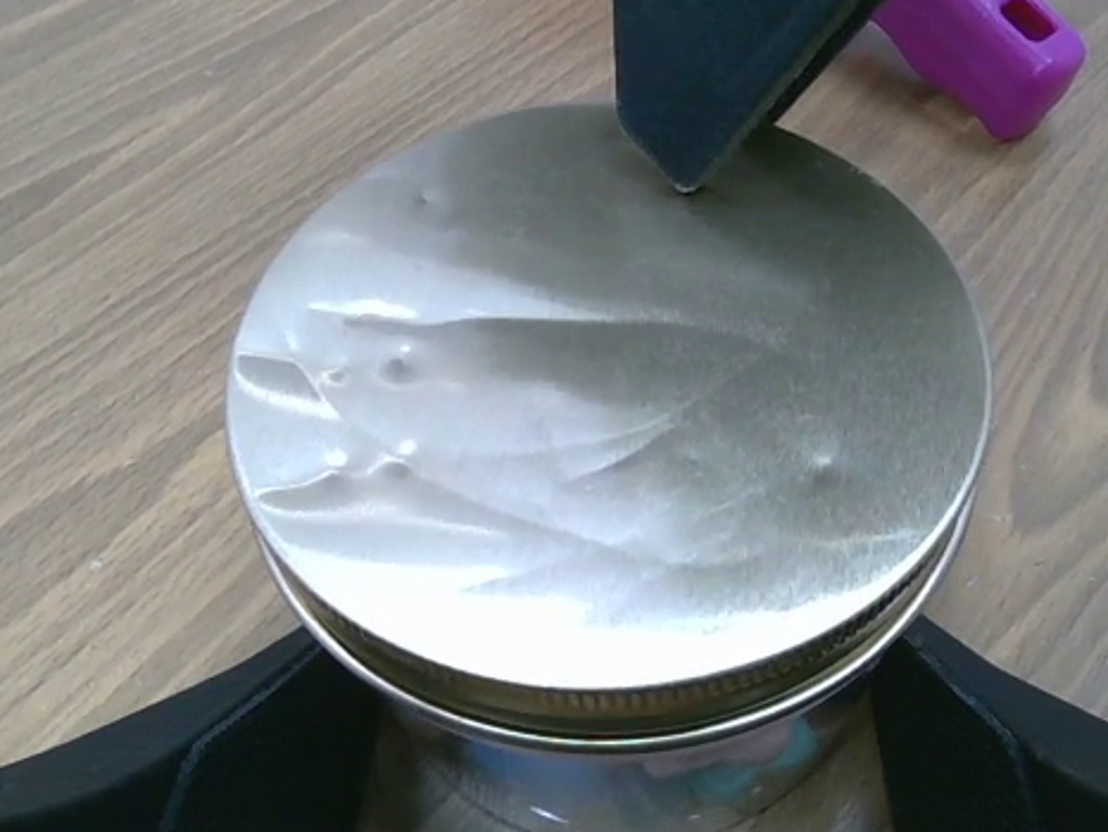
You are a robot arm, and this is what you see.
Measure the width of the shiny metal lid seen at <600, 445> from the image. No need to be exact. 75 millimetres
